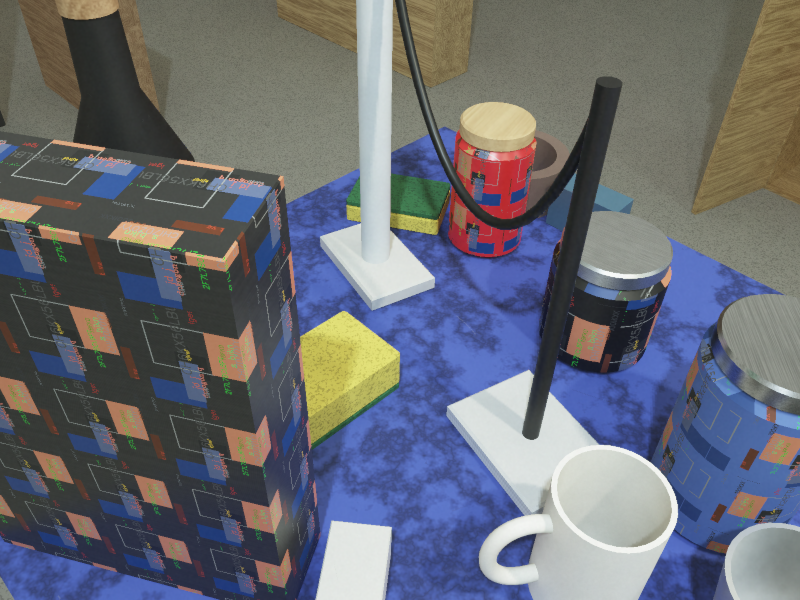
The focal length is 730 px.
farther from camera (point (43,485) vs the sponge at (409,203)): the sponge at (409,203)
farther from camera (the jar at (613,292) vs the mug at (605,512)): the jar
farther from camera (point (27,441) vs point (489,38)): point (489,38)
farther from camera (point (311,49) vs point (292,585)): point (311,49)
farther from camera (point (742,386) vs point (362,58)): point (362,58)
